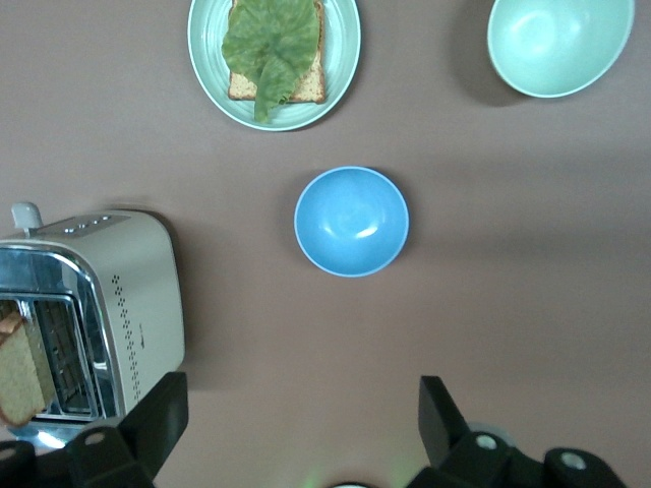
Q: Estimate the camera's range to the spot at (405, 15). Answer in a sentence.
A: Along the camera's viewing axis, the spot at (405, 15) is 44.6 centimetres out.
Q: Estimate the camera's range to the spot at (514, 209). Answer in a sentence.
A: Along the camera's viewing axis, the spot at (514, 209) is 49.7 centimetres out.
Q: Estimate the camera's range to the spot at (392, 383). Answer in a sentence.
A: Along the camera's viewing axis, the spot at (392, 383) is 58.6 centimetres out.
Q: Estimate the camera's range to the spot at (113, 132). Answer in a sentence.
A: Along the camera's viewing axis, the spot at (113, 132) is 51.7 centimetres out.
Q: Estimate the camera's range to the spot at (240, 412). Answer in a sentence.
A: Along the camera's viewing axis, the spot at (240, 412) is 63.0 centimetres out.
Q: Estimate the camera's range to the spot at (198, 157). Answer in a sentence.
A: Along the camera's viewing axis, the spot at (198, 157) is 51.7 centimetres out.
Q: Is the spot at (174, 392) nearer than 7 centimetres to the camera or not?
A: no
